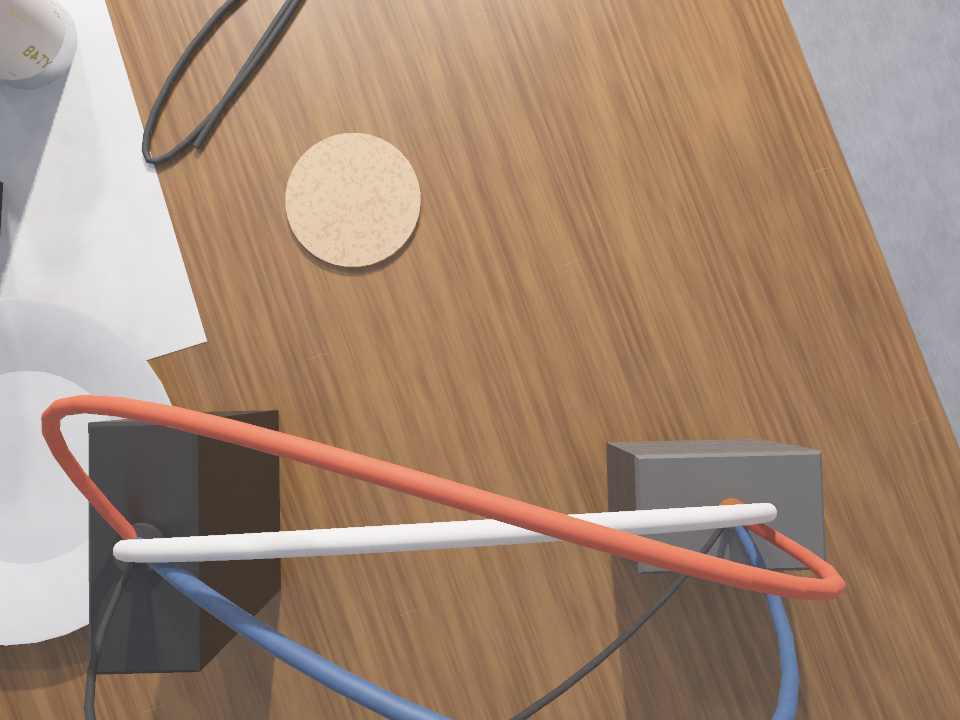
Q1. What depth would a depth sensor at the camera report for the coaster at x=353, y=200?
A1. 47.8cm.

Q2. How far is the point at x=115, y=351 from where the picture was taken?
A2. Around 46.1cm.

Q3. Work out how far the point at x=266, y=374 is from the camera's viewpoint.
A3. 47.8cm.

